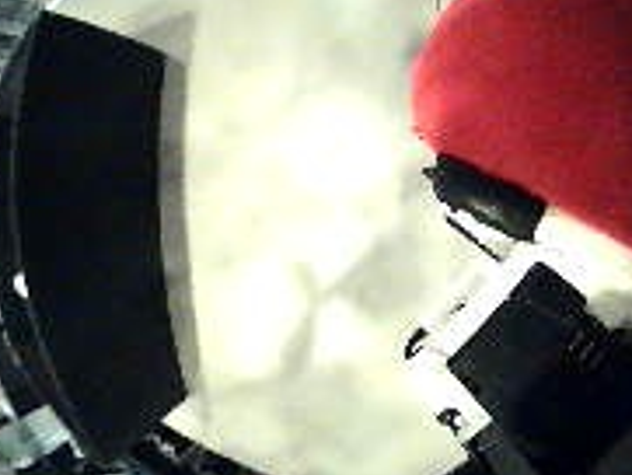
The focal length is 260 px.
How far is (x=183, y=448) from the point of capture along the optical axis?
34.2 centimetres

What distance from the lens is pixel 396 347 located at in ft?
0.592

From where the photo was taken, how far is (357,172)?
0.170 metres

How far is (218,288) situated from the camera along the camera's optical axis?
22.8cm

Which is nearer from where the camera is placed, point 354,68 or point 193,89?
point 354,68

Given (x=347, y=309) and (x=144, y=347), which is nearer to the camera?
(x=347, y=309)

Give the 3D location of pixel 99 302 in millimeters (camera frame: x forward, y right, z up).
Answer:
(177, -179, -54)

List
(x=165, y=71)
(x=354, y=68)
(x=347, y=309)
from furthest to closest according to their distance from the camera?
(x=165, y=71)
(x=347, y=309)
(x=354, y=68)

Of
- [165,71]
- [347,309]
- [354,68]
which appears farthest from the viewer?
[165,71]

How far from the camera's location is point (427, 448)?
186 millimetres

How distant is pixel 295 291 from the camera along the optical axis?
7.90 inches

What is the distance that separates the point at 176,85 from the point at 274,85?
11.1cm

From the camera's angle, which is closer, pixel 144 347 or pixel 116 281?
pixel 116 281

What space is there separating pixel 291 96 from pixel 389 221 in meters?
0.115

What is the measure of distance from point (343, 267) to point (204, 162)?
14.6 cm

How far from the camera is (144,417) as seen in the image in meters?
0.210

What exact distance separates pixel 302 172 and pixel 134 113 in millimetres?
165

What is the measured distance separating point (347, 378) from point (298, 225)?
131 millimetres

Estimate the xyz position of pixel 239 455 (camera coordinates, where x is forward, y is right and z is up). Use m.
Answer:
(0.273, -0.103, -0.283)

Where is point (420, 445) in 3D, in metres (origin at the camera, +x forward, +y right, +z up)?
(0.187, 0.091, -0.189)

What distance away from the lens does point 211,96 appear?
0.199 meters

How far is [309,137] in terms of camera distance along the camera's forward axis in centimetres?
17.7

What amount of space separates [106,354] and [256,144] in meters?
0.219
